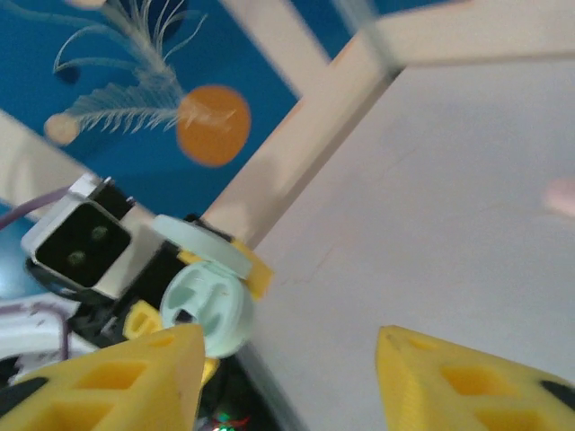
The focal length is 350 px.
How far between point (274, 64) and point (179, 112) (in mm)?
232

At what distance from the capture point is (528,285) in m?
0.412

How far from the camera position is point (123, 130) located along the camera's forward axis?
2.157ft

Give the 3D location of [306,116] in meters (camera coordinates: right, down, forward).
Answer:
(0.050, -0.235, 0.837)

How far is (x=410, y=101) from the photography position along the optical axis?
0.765 m

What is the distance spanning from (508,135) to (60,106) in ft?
2.433

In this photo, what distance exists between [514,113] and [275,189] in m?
0.500

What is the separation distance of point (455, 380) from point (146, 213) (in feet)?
2.389

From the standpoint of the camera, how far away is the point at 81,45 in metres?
0.588

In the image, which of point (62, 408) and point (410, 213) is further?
point (410, 213)

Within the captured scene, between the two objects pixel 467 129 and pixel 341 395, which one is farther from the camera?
pixel 467 129

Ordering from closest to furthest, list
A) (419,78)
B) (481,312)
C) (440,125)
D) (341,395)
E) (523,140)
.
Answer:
(481,312) < (341,395) < (523,140) < (440,125) < (419,78)

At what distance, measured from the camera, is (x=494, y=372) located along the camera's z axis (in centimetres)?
6.7

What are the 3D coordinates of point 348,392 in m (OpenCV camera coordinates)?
(0.084, 0.240, 0.475)

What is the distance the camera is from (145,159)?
69.1 centimetres

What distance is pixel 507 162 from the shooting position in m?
0.525

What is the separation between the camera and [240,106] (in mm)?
751
